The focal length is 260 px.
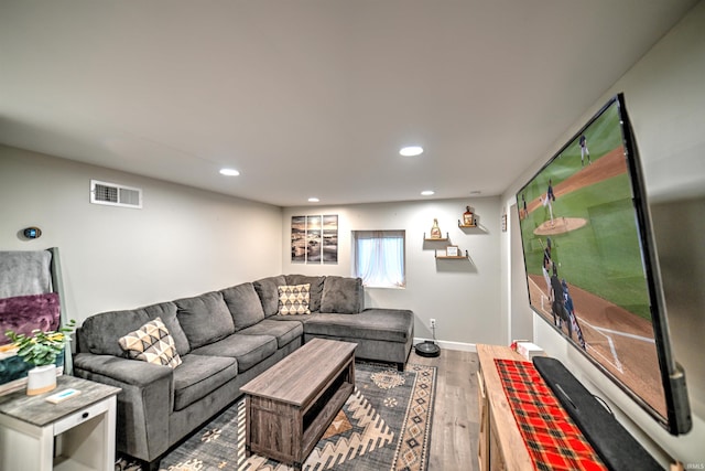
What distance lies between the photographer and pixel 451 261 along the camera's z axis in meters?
4.19

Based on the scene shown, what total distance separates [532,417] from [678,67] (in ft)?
4.75

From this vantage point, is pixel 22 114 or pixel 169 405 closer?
pixel 22 114

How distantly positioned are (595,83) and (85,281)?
3.73 meters

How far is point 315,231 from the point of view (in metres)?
5.02

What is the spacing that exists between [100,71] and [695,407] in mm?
2359

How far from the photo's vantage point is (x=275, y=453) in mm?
1938

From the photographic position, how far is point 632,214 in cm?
70

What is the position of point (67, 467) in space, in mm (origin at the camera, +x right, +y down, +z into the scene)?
(-1955, 1588, 1806)

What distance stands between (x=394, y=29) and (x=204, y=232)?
3473mm

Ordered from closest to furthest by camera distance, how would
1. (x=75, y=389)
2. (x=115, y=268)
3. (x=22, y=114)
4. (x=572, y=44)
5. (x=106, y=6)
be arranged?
(x=106, y=6) → (x=572, y=44) → (x=22, y=114) → (x=75, y=389) → (x=115, y=268)

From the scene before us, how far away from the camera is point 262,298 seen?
13.6 feet

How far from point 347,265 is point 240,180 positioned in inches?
96.1

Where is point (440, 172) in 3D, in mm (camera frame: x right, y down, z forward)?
(872, -625, 2619)

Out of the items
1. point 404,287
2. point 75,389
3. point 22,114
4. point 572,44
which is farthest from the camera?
point 404,287

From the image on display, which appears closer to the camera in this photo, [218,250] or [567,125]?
[567,125]

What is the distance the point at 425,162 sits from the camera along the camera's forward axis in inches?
89.8

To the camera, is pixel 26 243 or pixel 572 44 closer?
pixel 572 44

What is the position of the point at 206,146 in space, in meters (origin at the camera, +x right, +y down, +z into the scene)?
(-1.05, -0.64, 1.90)

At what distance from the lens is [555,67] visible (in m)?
1.03

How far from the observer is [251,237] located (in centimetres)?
442

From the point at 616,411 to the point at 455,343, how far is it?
3.12m

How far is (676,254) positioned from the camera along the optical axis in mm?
838
